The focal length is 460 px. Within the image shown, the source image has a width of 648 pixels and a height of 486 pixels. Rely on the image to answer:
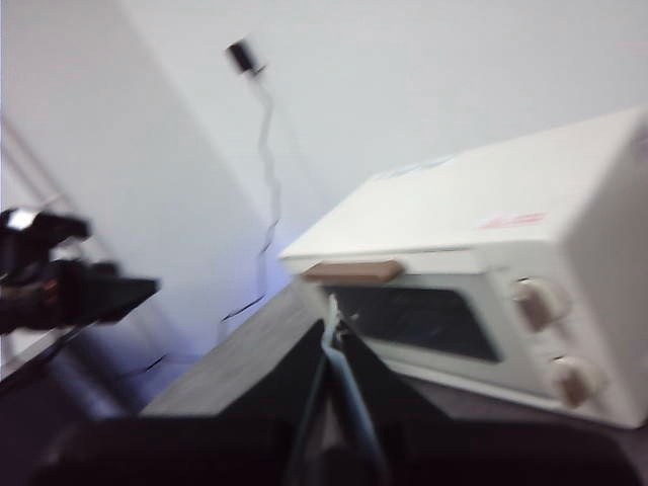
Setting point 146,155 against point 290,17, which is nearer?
point 290,17

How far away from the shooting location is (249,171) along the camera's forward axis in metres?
1.333

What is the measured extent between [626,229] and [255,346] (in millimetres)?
673

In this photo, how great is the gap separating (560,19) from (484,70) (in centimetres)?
13.0

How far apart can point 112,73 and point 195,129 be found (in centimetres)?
24.9

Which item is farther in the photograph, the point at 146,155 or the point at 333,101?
the point at 146,155

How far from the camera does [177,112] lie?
129.4 cm

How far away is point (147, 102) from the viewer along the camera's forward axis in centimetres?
126.7

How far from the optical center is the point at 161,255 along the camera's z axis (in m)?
1.346

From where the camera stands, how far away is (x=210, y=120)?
4.261ft

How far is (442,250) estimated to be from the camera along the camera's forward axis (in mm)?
362

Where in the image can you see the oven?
(476, 263)

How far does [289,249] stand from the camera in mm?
567

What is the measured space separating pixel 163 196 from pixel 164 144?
0.490ft

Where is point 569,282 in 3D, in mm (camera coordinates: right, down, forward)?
(155, 27, 299)

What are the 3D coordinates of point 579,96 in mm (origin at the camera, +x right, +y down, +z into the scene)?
(351, -205, 650)

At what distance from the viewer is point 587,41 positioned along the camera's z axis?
60.2 centimetres
